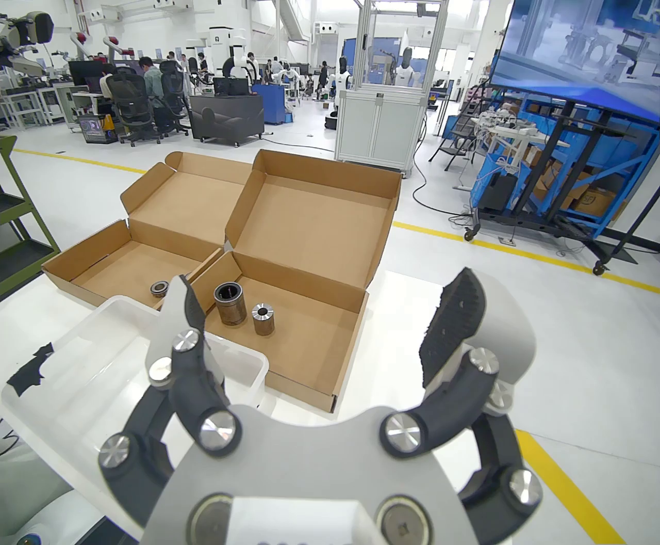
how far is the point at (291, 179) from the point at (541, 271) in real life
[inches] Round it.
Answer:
64in.
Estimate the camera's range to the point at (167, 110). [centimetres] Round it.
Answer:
295cm.
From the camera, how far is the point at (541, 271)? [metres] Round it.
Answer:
1.38m.
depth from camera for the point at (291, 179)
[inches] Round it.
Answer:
22in.
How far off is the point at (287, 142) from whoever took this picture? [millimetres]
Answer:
2923mm.
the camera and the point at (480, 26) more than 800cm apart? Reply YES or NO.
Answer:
NO.
